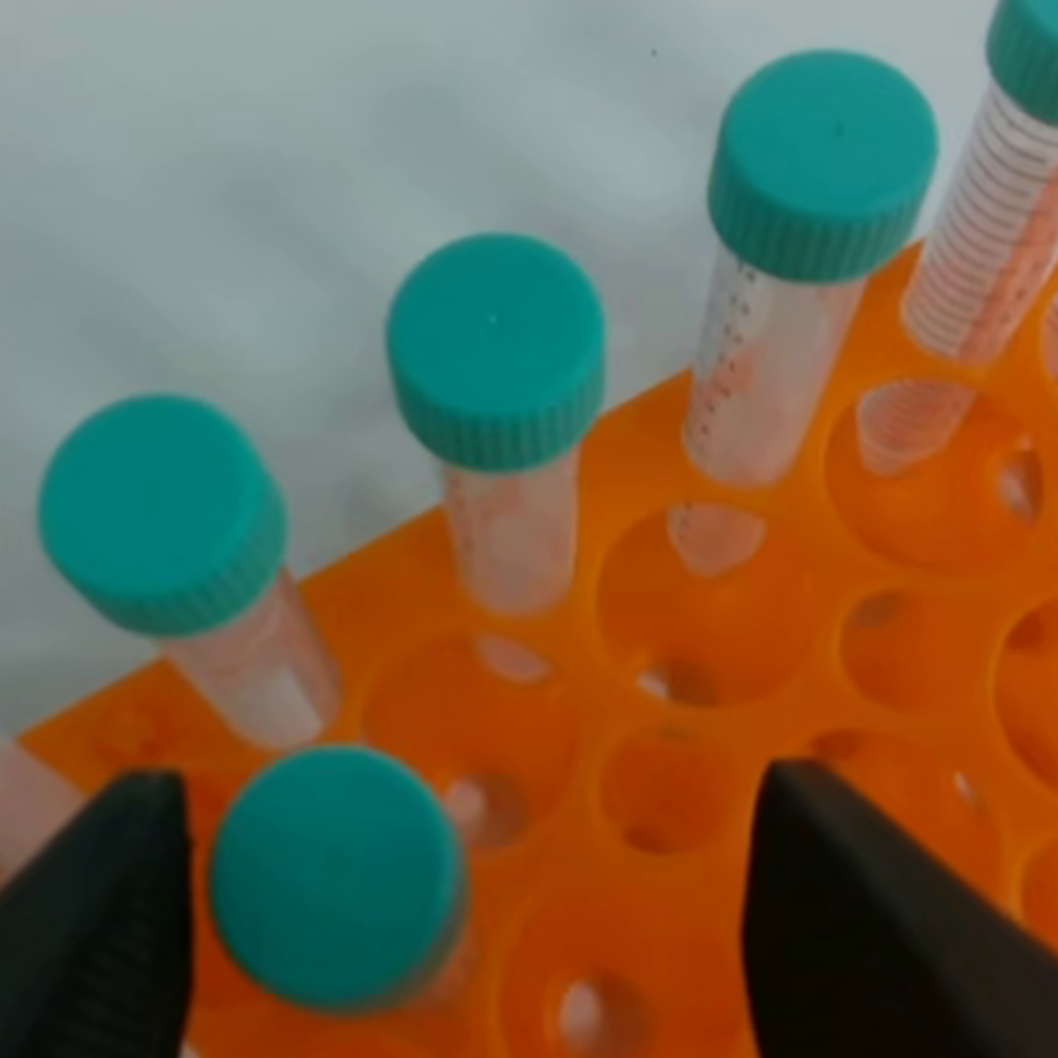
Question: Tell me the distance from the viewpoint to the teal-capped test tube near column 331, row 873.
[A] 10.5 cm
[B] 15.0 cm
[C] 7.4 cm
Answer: A

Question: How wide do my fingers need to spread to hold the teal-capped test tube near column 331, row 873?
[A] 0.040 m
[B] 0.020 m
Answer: B

